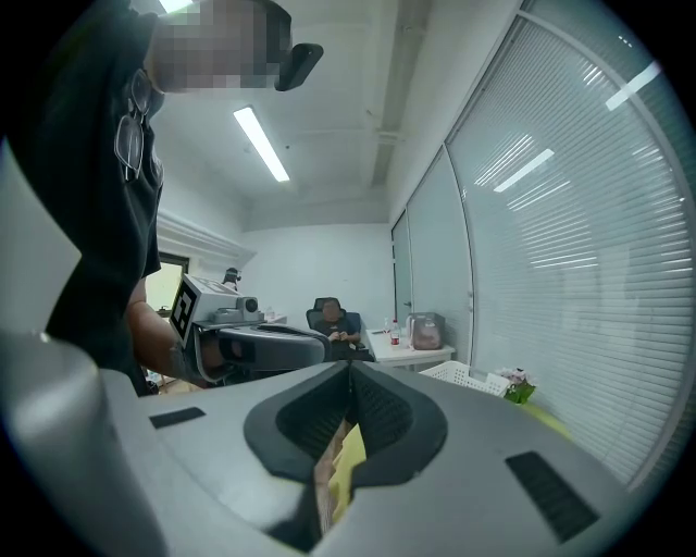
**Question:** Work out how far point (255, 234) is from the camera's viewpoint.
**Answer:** 3.06 metres

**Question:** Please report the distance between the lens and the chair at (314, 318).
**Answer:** 1.96 metres

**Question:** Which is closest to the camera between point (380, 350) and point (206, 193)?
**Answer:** point (380, 350)

